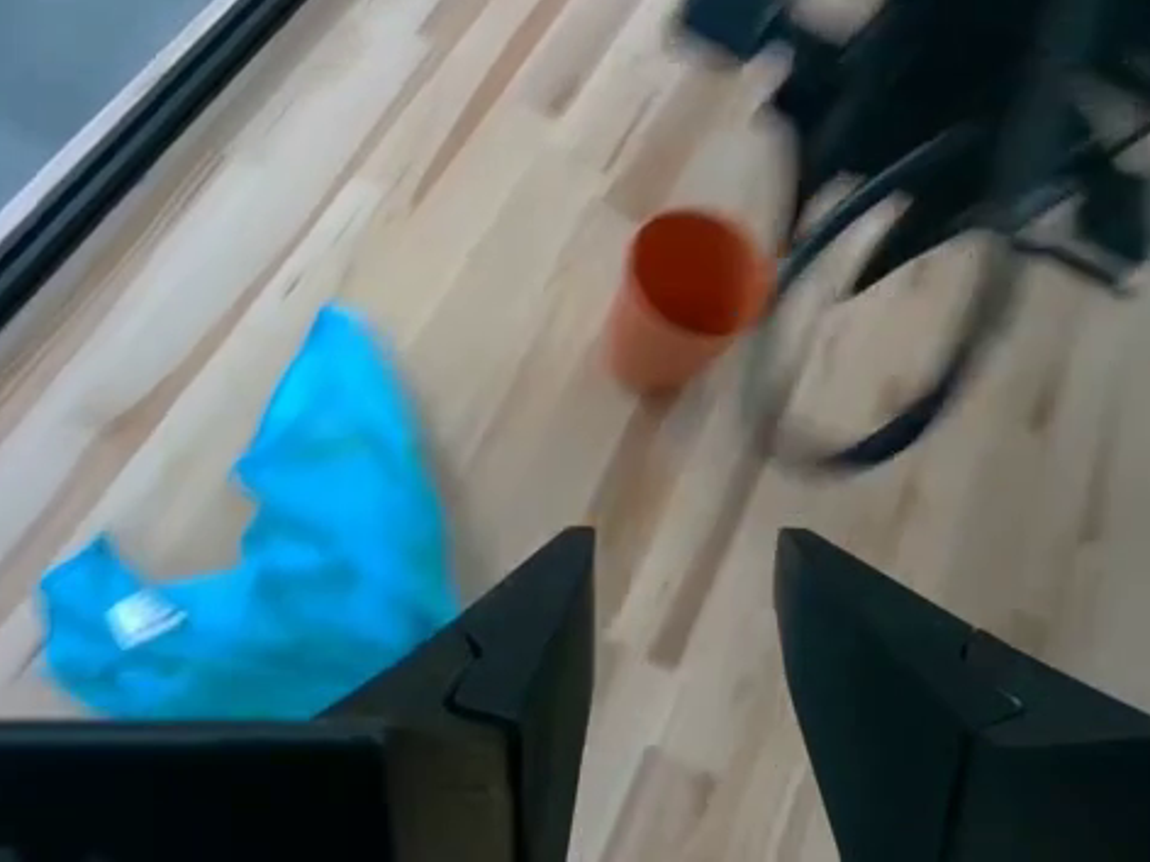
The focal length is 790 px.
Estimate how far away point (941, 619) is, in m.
0.08
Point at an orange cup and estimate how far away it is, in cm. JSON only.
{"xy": [688, 303], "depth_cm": 48.0}
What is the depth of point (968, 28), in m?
0.23
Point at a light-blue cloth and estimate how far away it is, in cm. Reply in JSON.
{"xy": [257, 641], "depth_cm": 37.0}
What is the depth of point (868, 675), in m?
0.08
